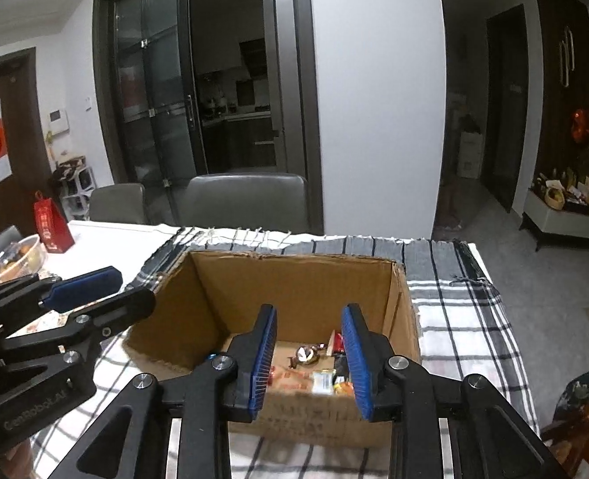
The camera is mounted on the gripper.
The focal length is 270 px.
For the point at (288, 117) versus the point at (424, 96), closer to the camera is the point at (424, 96).
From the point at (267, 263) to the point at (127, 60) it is 1.96 metres.
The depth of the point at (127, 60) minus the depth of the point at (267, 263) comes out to 1.00 metres.
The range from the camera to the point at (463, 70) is 2.35 metres.
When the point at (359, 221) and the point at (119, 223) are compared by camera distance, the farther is the point at (359, 221).
